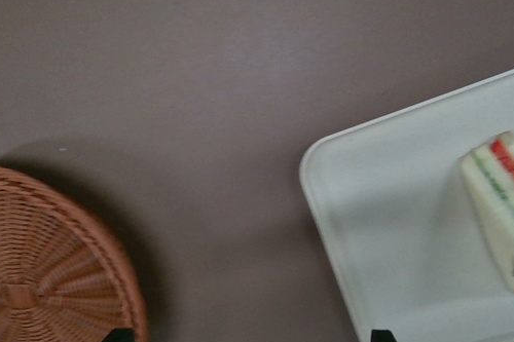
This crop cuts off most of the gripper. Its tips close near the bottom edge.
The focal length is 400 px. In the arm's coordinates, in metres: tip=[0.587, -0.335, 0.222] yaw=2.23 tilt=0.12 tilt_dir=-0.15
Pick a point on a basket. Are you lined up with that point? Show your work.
Basket: pixel (46, 280)
Going straight down, the gripper lands at: (292, 204)
Offset right in the image ≈ -0.248 m
Offset up in the image ≈ -0.080 m
Image right, in the arm's axes = (cos(yaw), sin(yaw)) = (cos(2.23), sin(2.23)) = (-0.612, 0.790)
Image up, in the arm's axes = (-sin(yaw), cos(yaw)) = (-0.790, -0.612)
Move = offset right × image right + offset up × image up = -0.248 × (-0.612, 0.790) + (-0.080) × (-0.790, -0.612) = (0.215, -0.147) m
Target = tip + move = (0.587, -0.335) + (0.215, -0.147) = (0.802, -0.482) m
Distance to move = √(0.215² + (-0.147)²) = 0.260 m
Lined up (within 0.02 m)? 0.260 ≥ 0.02, so no
